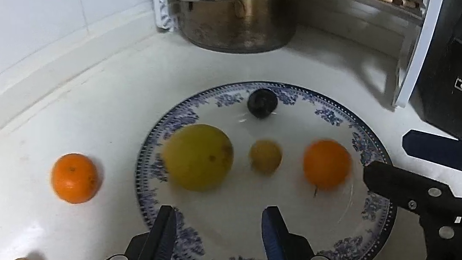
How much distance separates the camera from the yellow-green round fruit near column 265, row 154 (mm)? It's about 200 millimeters away.
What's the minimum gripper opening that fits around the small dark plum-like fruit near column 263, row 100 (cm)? About 3.0 centimeters across.
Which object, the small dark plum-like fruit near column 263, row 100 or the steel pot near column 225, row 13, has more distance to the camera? The steel pot is deeper.
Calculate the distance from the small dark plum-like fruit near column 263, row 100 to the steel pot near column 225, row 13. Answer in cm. Estimated: 15.5 centimeters.
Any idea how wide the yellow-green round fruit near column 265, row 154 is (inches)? It's about 1.0 inches across.
